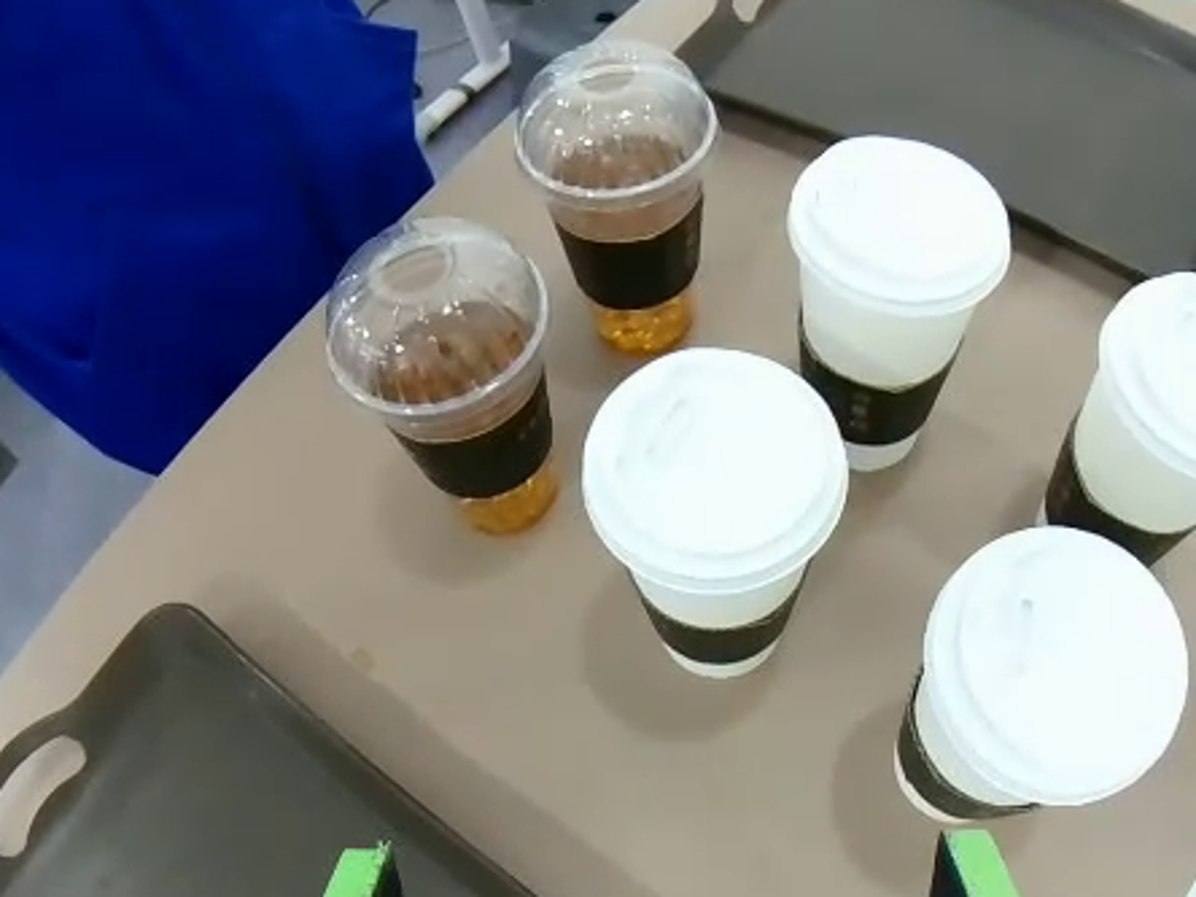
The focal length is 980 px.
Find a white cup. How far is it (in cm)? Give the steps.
Location: (715, 478)
Edges: (621, 565), (836, 432)
Size in pixels = sqrt((836 - 621)^2 + (565 - 432)^2) = 253 px
Real size: about 8.5 cm
Distance from the camera = focal length * real size / size in pixels = 980 * 8.5 / 253 = 32.9 cm
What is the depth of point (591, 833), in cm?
43.9
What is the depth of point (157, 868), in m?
0.449
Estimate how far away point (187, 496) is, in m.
0.537
